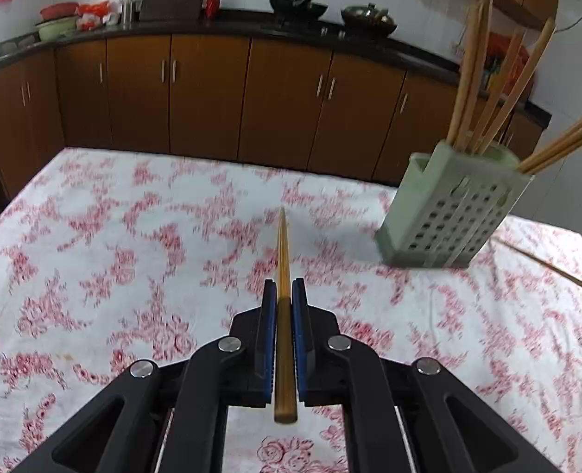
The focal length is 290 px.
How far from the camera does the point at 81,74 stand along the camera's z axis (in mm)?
1022

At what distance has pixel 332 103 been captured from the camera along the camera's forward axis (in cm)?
125.2

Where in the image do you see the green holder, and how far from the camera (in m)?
(448, 212), 0.238 m

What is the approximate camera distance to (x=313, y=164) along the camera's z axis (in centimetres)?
149.8

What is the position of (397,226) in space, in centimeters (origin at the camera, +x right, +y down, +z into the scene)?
(10.7, -0.9, 27.5)

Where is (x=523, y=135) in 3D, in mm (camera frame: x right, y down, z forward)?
(1512, -609, 1299)

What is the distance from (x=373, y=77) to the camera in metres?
1.160

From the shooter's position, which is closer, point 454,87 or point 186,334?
point 186,334

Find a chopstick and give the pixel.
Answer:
[283, 249]

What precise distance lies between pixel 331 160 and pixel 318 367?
4.893ft

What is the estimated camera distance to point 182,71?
1.105 meters

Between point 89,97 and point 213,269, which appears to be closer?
point 213,269

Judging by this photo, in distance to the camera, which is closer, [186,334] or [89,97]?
[186,334]

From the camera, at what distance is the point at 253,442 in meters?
0.147

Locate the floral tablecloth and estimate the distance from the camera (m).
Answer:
(100, 277), 0.207 m

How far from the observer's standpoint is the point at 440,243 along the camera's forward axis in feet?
0.889

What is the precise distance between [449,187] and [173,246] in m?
0.254

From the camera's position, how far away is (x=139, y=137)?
132.8 cm

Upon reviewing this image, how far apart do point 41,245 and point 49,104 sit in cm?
153.9

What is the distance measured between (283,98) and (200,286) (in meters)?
1.219
